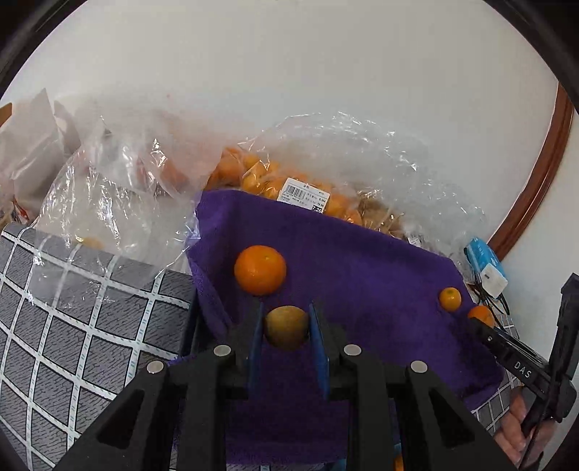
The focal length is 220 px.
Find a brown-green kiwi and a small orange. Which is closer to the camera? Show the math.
Brown-green kiwi: pixel (286, 331), depth ≈ 10.4 cm
Small orange: pixel (450, 298), depth ≈ 22.3 cm
Comparison: 10.4 < 22.3
Closer: brown-green kiwi
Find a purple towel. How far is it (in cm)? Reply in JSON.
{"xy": [362, 275], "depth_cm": 23.0}
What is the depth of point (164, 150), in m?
0.180
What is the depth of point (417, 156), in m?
0.312
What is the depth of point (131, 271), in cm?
14.0
